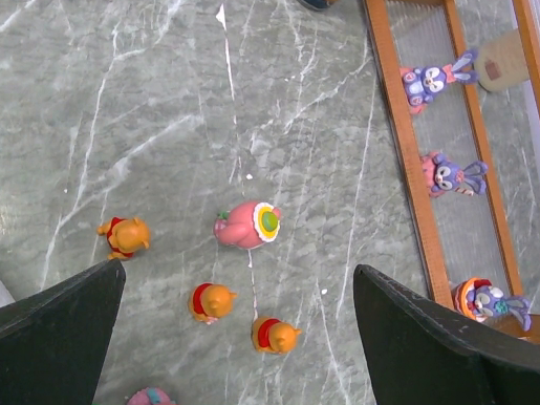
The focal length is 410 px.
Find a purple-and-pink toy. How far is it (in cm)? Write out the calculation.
Location: (423, 82)
Edges: (404, 92), (476, 73)
Span in the image = √((476 - 404)² + (92 - 73)²) = 74 px
Physical span ≈ 8.4 cm
Distance = focal length × physical span / span in the image = 410 × 8.4 / 74 = 46.5 cm
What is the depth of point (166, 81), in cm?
36.4
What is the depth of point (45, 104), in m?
0.310
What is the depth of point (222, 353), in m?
0.361
